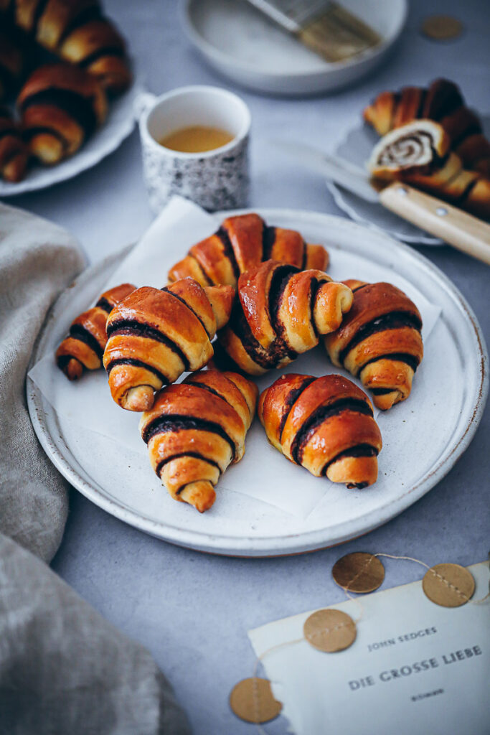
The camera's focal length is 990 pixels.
Camera distance of the yellow liquid in cup located at <196, 139>?
=> ~69.8 cm
I'd like the distance from the camera to the chocolate rugelach croissant located at <246, 251>.
=> ~60.8 cm
the speckled ceramic cup located at <194, 169> further than 29 cm from cam
=> yes
please estimate depth for the surface at <3, 179>
=> ~72.5 cm
closest to cam between the surface at <283, 272> and the surface at <364, 77>?
=> the surface at <283, 272>
distance camera the surface at <323, 494>
=> ~54.6 cm
